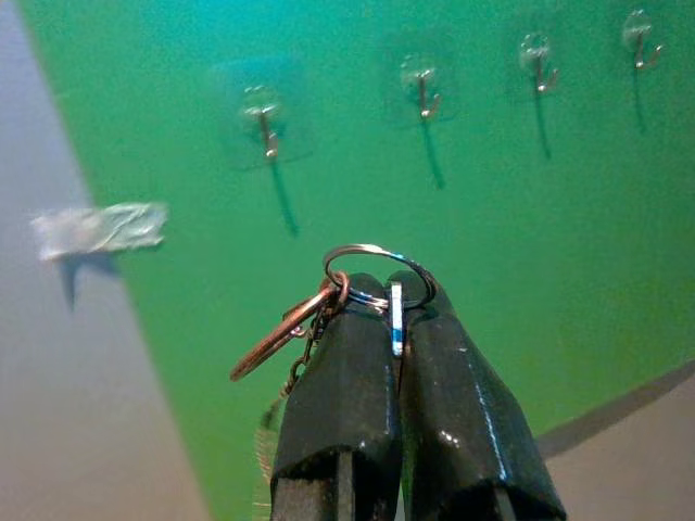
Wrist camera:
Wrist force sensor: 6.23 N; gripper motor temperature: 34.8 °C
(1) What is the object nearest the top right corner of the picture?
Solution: A clear-backed wall hook
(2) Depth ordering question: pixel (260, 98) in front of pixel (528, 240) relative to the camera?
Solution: yes
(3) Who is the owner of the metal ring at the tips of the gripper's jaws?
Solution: The photo does not show who owns the metal ring, so I cannot tell.
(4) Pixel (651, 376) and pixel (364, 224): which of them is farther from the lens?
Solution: pixel (651, 376)
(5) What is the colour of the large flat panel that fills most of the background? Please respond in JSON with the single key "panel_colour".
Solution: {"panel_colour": "green"}
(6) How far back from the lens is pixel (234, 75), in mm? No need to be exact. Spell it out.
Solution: two hundred forty-five millimetres
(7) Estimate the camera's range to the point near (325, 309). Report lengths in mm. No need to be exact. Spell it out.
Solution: eighty-five millimetres
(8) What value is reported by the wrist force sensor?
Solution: 6.23 N
